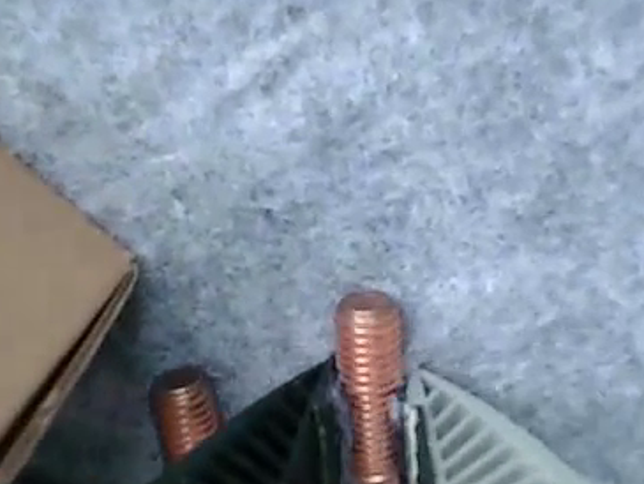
From where this photo was taken, how far away is the point at 599,421 in millimetres? Use a full sentence.
Answer: In camera coordinates, the point at 599,421 has a depth of 117 millimetres.
From where this photo was taken, how far away is the point at 235,4 in millimetres? Use a full sentence.
Answer: In camera coordinates, the point at 235,4 has a depth of 99 millimetres.
From where this photo was taken, how far away is the point at 406,412 in millimetres? Use a full sentence.
Answer: In camera coordinates, the point at 406,412 has a depth of 113 millimetres.
From where this photo was taken, how far away is the point at 609,348 in millimetres? Use a full sentence.
Answer: In camera coordinates, the point at 609,348 has a depth of 112 millimetres.
From where this photo was taken, how far away is the point at 547,89 in millimetres? Use a full sentence.
Answer: In camera coordinates, the point at 547,89 has a depth of 98 millimetres.
From where this photo was taken, how far away is the point at 249,48 in millimetres? Use a full sentence.
Answer: In camera coordinates, the point at 249,48 has a depth of 101 millimetres.
